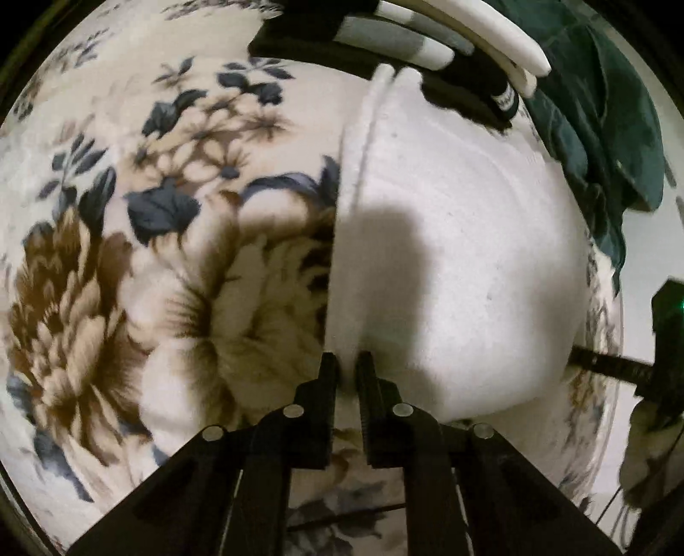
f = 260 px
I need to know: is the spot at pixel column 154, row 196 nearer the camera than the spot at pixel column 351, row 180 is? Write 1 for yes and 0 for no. 1
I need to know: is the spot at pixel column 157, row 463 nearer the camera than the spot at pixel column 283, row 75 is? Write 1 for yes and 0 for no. 1
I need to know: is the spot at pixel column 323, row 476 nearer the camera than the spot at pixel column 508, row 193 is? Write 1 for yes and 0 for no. 1
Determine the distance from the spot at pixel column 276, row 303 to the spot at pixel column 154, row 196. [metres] 0.090m
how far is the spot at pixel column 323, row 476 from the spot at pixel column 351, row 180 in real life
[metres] 0.157m
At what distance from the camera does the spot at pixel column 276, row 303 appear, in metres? 0.121m
